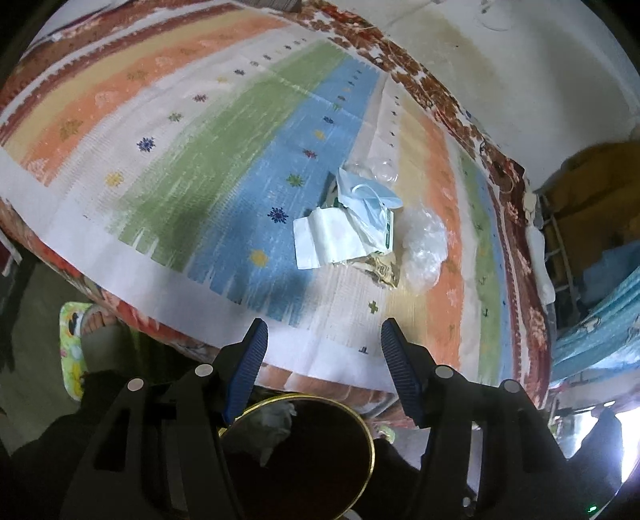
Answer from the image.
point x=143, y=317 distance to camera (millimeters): 181
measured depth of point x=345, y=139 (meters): 0.384
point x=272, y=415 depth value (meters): 0.421
